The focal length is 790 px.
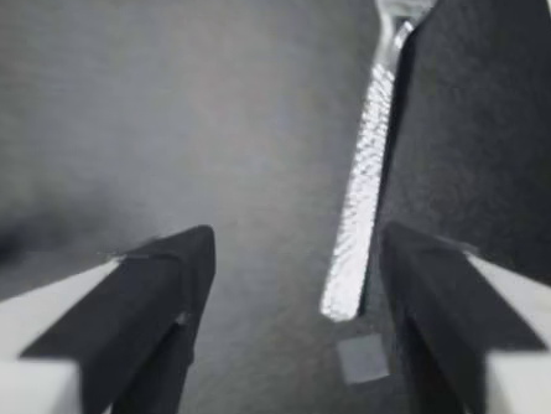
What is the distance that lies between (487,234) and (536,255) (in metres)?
0.020

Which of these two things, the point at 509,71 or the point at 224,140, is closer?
the point at 509,71

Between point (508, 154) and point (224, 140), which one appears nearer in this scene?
point (508, 154)

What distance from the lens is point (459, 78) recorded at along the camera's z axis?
0.305 metres

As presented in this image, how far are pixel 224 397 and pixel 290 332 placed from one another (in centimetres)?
4.5

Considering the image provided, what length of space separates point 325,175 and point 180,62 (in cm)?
8.3

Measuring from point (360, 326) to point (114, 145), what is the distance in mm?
139

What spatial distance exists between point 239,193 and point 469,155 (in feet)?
0.322

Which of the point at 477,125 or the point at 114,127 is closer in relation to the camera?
the point at 477,125

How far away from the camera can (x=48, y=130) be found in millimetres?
375

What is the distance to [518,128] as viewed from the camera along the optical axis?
297 mm

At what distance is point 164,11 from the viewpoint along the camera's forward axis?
0.351 metres

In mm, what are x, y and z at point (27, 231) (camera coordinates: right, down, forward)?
(-120, 12, 382)

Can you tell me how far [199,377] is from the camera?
0.355m

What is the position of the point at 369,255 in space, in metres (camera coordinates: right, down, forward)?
(0.038, 0.020, 0.320)

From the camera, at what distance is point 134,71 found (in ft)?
1.173

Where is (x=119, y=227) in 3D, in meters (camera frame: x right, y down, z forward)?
(-0.072, 0.009, 0.363)

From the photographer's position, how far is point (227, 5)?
341 millimetres

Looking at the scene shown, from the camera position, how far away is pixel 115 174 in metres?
0.363

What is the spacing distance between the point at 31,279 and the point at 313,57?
17.5cm

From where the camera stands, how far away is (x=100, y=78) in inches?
14.31
